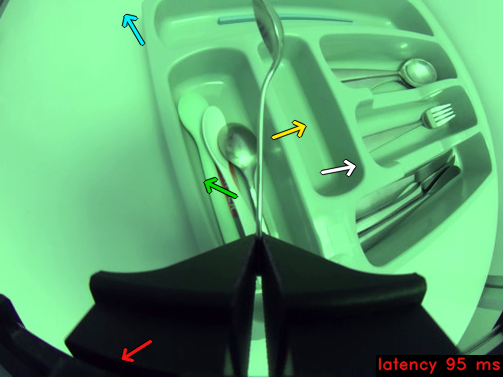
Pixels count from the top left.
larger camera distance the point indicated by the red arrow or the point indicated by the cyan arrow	The point indicated by the cyan arrow
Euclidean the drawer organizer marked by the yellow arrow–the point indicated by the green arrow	0.087 metres
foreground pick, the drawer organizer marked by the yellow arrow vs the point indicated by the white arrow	The point indicated by the white arrow
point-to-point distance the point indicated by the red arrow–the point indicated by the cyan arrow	0.273 metres
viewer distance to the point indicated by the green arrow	0.167 metres
